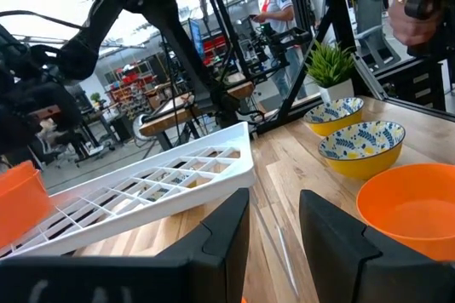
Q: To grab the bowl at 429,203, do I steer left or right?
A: right
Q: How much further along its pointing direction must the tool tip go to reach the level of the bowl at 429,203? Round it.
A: 18 cm
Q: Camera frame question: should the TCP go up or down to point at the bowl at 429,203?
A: down
